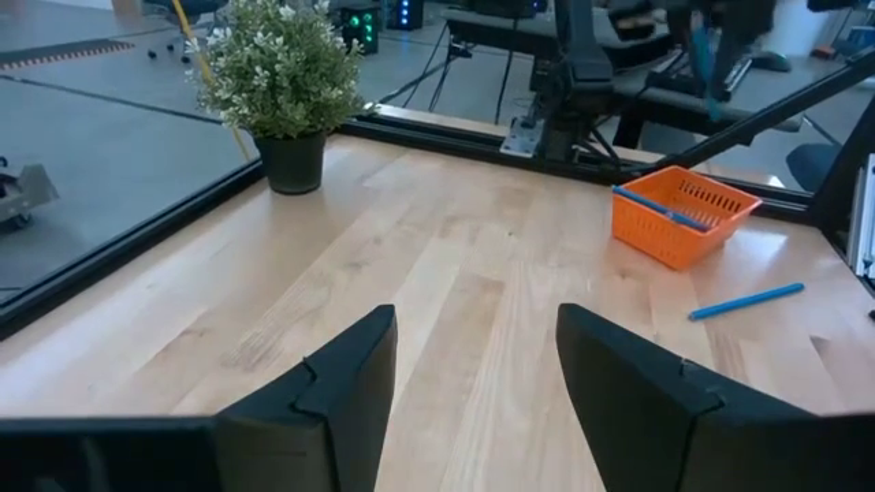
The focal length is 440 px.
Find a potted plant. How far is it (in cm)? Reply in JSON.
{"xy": [280, 93], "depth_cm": 44.1}
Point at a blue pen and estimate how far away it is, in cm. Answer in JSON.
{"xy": [715, 309], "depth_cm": 42.3}
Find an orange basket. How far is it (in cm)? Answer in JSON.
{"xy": [697, 197], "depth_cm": 57.2}
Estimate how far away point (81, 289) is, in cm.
38.4
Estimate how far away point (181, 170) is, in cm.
241.0
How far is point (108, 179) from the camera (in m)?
2.27
